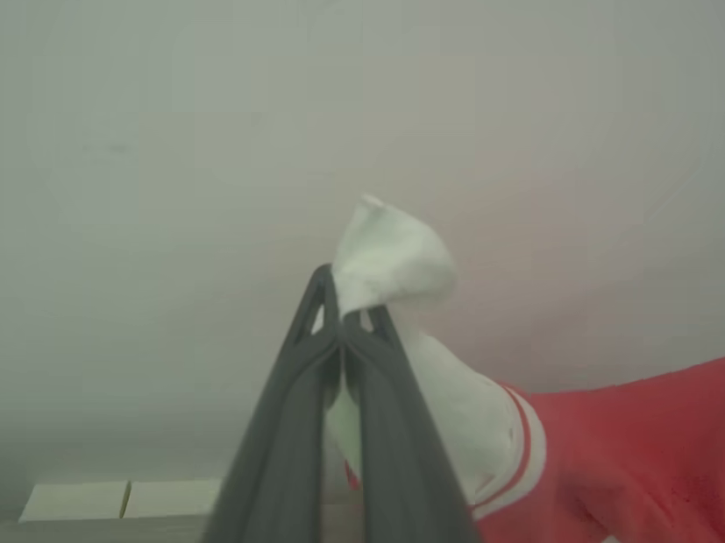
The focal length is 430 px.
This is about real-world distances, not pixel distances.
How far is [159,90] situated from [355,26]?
117mm

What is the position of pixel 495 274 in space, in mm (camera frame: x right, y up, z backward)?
(101, -2, -328)

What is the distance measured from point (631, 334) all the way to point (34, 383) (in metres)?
0.51

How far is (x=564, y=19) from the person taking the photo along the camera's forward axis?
0.24m

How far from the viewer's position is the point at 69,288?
0.992 feet

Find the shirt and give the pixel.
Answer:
[723, 433]

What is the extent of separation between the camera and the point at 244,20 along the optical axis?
0.22 metres

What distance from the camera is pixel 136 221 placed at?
0.28 m

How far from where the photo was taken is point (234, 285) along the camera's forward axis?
0.31 metres

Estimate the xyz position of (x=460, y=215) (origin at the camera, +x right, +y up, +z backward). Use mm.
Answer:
(68, 39, -297)

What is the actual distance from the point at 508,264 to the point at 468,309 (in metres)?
0.05

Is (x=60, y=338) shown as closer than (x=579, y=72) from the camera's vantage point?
No

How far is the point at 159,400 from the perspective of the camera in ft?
1.22

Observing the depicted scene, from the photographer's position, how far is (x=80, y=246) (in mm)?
285

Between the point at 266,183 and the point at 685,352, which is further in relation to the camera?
the point at 685,352

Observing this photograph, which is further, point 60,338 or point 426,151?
point 60,338

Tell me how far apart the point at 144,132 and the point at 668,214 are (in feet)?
1.20

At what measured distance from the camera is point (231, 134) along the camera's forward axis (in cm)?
25.3
